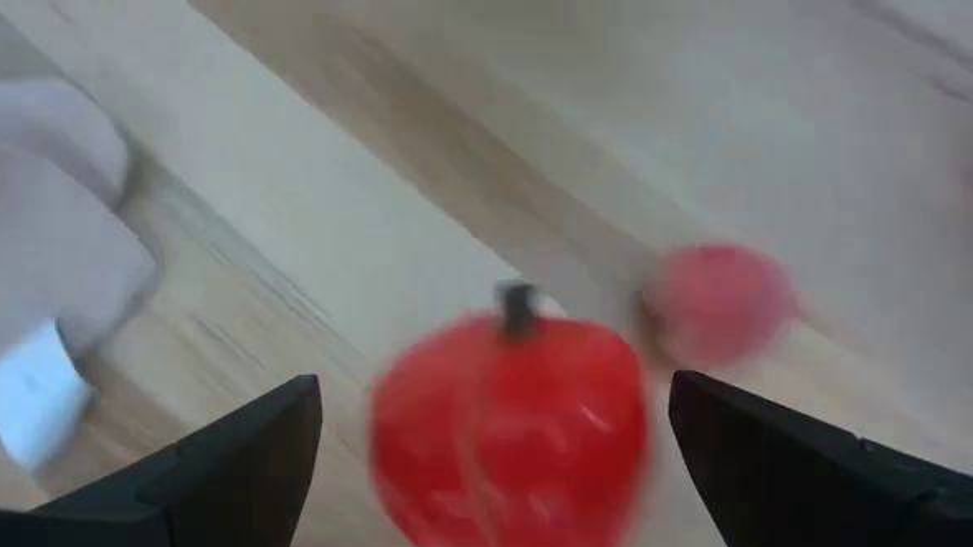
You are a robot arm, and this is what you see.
Using a heat-style depth colormap where near is light and far is dark, would the white tag at pixel (35, 389) or the red fruit at pixel (507, 410) be the darker patch? Answer the red fruit at pixel (507, 410) or the white tag at pixel (35, 389).
the white tag
To help someone find the white tag at pixel (35, 389), should I tell them to look left of the red fruit at pixel (507, 410) in the image?
yes
For someone opposite the camera, to bring the red fruit at pixel (507, 410) closer to the white tag at pixel (35, 389), should I say move it to your left or right?
right
